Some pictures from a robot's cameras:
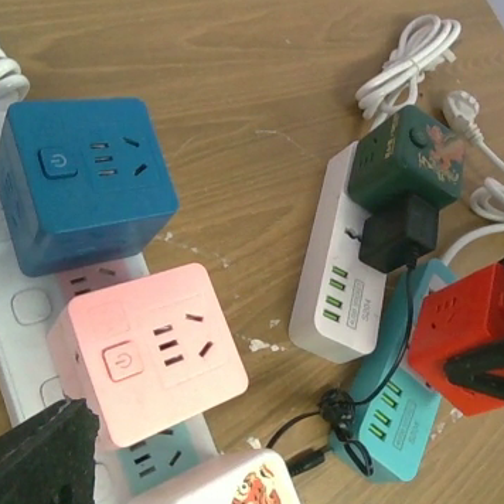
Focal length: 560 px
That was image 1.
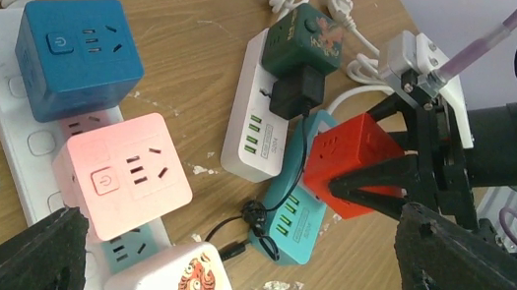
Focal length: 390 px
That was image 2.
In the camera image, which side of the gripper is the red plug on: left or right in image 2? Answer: right
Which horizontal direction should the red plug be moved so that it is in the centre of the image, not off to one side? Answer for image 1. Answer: left
